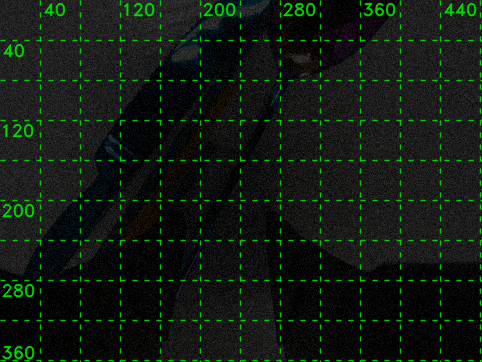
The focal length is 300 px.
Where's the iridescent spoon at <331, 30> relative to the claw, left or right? right
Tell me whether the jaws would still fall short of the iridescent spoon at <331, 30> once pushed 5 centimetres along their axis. No
